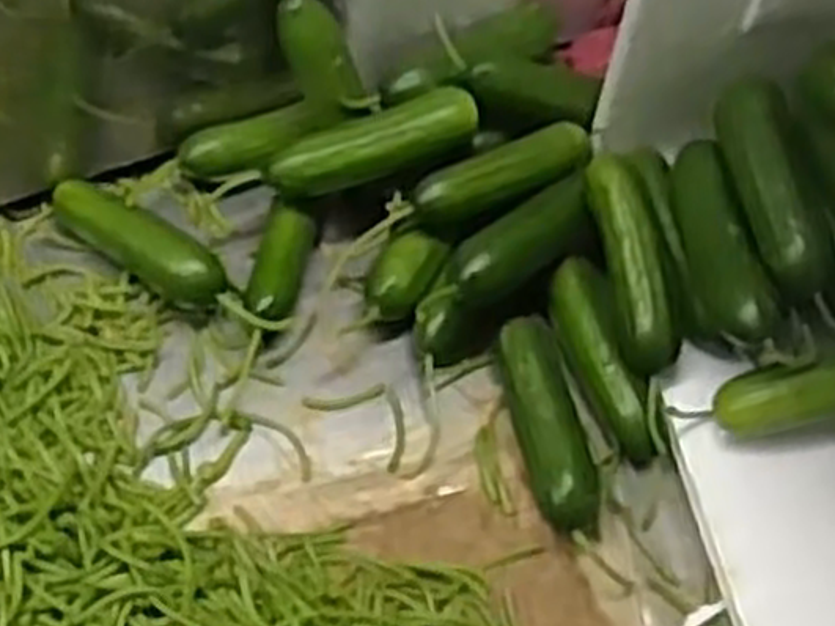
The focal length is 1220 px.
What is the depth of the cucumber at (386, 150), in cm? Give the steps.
Opposite edges: (271, 185), (478, 108)
Physical size ~ 11.1 cm
Size in pixels = sqrt((478 - 271)**2 + (185 - 108)**2) = 221 px
Distance = focal length * physical size / size in pixels = 1220 * 11.1 / 221 = 61.3 cm
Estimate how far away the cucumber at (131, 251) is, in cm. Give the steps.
Opposite edges: (57, 183), (219, 298)
Physical size ~ 10.3 cm
Size in pixels = sqrt((219 - 57)**2 + (298 - 183)**2) = 199 px
Distance = focal length * physical size / size in pixels = 1220 * 10.3 / 199 = 63.1 cm
